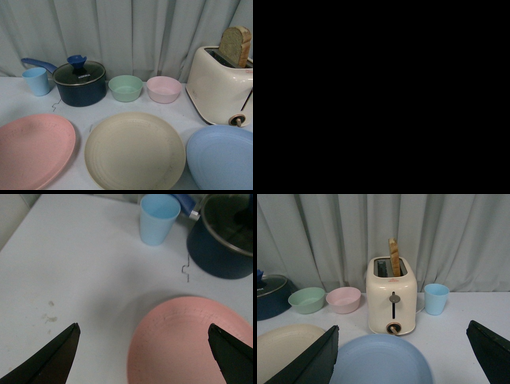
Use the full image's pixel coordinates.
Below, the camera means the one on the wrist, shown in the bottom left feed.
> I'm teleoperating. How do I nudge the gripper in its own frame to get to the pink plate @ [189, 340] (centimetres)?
right by 10.2 / down by 14.2 / forward by 11.6
